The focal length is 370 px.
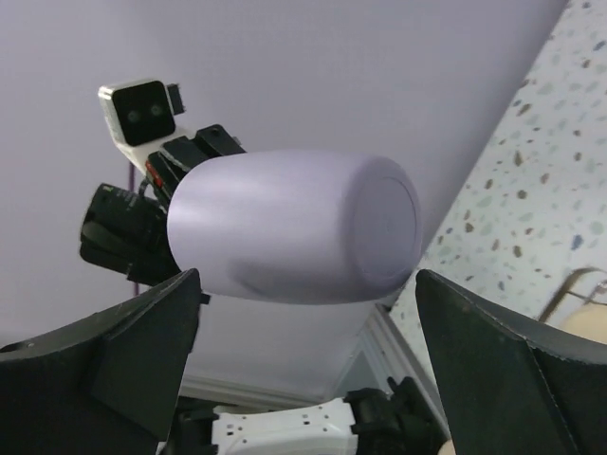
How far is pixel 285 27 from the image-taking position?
0.57 metres

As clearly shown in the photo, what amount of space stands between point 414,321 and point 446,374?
0.62 metres

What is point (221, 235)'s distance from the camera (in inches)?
6.21

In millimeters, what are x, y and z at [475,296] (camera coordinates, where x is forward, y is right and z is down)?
(111, 49, 19)

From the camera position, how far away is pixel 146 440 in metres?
0.10

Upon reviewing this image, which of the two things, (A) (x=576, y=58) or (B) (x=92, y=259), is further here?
(A) (x=576, y=58)

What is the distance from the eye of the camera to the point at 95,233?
29.5cm

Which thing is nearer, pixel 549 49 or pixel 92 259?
pixel 92 259

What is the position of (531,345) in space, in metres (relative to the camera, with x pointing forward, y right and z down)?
(0.073, 0.044, 0.022)

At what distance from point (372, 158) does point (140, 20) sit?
553mm

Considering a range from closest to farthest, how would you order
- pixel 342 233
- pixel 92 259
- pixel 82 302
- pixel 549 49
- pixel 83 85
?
pixel 342 233, pixel 92 259, pixel 83 85, pixel 549 49, pixel 82 302

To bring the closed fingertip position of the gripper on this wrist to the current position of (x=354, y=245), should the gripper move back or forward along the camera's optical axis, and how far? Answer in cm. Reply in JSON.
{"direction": "back", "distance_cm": 2.2}

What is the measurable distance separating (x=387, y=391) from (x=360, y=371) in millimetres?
110

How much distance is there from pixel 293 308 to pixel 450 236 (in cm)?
34.8

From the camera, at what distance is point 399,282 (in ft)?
0.47

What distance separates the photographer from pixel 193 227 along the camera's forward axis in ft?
0.56

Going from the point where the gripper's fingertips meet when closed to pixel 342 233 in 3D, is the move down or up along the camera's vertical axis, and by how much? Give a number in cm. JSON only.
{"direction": "up", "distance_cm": 1.8}

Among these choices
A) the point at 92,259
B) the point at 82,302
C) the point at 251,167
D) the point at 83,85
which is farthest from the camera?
the point at 82,302

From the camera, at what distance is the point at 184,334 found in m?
0.13

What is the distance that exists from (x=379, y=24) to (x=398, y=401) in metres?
0.63

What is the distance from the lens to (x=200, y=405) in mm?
526

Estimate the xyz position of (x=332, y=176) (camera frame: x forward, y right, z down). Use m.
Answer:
(0.132, 0.008, -0.020)

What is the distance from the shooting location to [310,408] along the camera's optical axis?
531 mm

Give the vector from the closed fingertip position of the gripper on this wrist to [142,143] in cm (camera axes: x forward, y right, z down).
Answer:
(12.8, -12.5, -8.5)

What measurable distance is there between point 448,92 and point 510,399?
677 millimetres

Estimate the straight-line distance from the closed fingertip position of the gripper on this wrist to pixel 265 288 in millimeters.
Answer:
18
